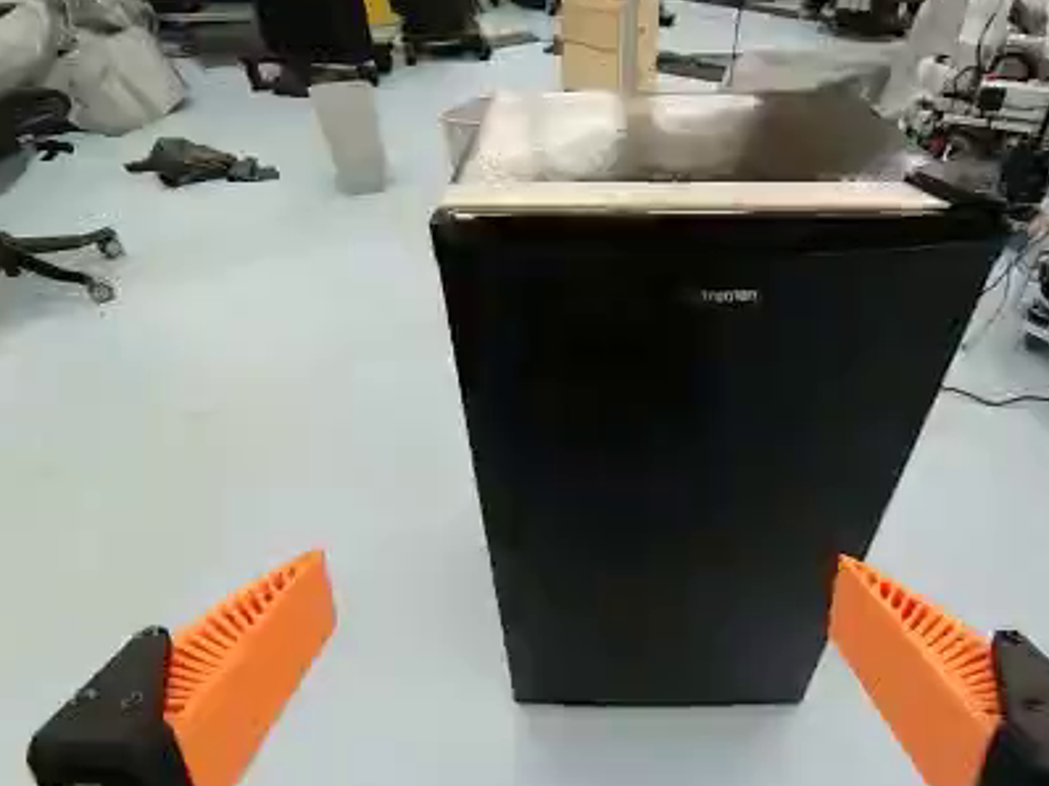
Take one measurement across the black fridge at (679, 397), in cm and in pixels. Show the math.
True size ≈ 45.0 cm
Edges: (461, 400), (933, 395)
Apparent size = sqrt((933 - 461)^2 + (400 - 395)^2) = 472 px
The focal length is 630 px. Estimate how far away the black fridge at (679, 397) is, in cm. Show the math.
Distance from the camera = focal length * true size / apparent size = 630 * 45.0 / 472 = 60.1 cm
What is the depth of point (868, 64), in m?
4.07
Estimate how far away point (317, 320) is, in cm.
187.4
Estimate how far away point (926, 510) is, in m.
1.31
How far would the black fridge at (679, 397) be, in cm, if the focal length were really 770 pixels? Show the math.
Distance from the camera = focal length * true size / apparent size = 770 * 45.0 / 472 = 73.4 cm
